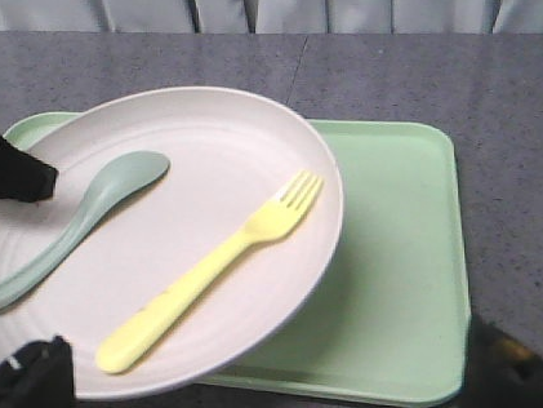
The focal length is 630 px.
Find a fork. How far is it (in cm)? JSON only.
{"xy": [283, 212], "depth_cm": 36.3}
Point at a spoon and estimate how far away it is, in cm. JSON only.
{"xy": [136, 169], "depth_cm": 40.7}
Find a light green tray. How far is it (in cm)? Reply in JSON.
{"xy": [377, 337], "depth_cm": 36.2}
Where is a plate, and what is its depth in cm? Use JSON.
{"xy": [234, 145], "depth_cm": 41.2}
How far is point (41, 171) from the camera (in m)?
0.389
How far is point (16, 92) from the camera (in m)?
0.649
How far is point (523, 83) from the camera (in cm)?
58.1
